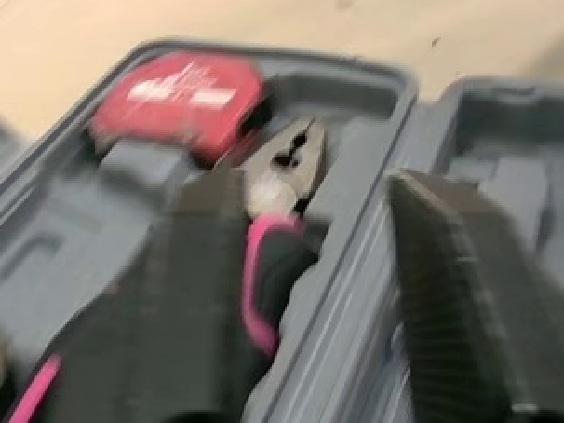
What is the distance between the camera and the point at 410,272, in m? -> Roughly 0.084 m
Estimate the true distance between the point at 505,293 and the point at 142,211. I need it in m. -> Roughly 0.191 m
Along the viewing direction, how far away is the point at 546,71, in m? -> Roughly 0.307 m
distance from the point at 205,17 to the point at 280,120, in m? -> Roughly 0.138 m
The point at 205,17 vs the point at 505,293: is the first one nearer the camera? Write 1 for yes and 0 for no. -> 0
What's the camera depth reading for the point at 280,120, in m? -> Roughly 0.275 m
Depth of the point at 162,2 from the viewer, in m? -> Roughly 0.410 m
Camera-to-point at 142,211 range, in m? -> Roughly 0.245 m
